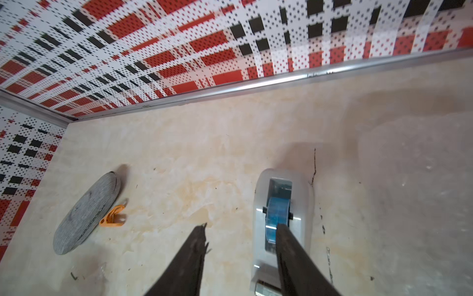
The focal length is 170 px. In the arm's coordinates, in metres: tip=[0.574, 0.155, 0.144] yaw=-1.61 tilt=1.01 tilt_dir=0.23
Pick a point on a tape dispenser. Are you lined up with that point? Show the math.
Tape dispenser: pixel (303, 205)
Going straight down, the gripper lands at: (268, 240)
Gap right in the picture ≈ 0.034 m
Gap up in the picture ≈ 0.027 m
Picture right, in the arm's axes = (cos(yaw), sin(yaw)) = (cos(-1.61), sin(-1.61)) = (-0.039, -0.999)
Picture up, in the arm's axes = (-sin(yaw), cos(yaw)) = (0.999, -0.039)
Move = gap right × picture right + gap up × picture up = 0.034 × (-0.039, -0.999) + 0.027 × (0.999, -0.039) = (0.026, -0.035) m
Goal = tip + move = (0.574, 0.155) + (0.026, -0.035) = (0.600, 0.120) m
Length of the move = √(0.026² + (-0.035)²) = 0.044 m
Lined up (within 0.02 m)? 0.044 ≥ 0.02, so no
